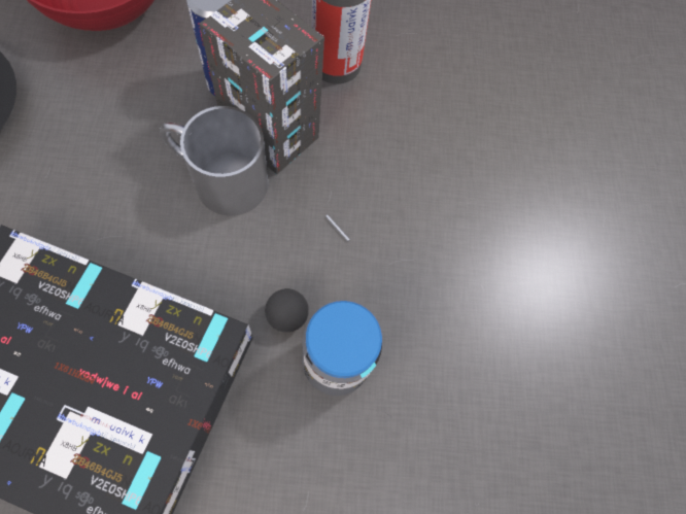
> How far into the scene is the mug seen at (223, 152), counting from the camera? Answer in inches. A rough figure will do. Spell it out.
twenty-four inches
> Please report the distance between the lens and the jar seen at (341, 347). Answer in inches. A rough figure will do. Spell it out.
eighteen inches
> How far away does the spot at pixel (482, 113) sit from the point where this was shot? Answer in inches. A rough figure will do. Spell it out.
twenty-six inches
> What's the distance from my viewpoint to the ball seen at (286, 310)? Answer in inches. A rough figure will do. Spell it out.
twenty-one inches
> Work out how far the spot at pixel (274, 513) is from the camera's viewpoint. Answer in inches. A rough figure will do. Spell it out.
twenty inches
